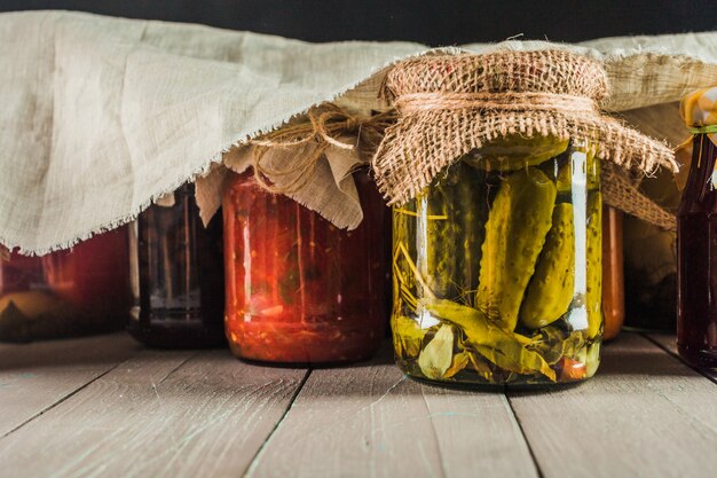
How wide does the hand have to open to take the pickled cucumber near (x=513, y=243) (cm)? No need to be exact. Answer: Approximately 3 centimeters.
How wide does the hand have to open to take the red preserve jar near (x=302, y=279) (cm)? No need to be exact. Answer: Approximately 11 centimeters.
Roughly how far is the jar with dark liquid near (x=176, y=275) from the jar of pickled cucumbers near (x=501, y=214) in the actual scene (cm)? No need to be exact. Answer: Approximately 24 centimeters.
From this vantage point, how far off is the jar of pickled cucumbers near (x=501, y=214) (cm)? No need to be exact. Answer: Approximately 59 centimeters.
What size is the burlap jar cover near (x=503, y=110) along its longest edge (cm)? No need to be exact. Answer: Approximately 14 centimeters.
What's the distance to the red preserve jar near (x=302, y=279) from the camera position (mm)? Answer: Approximately 676 millimeters.
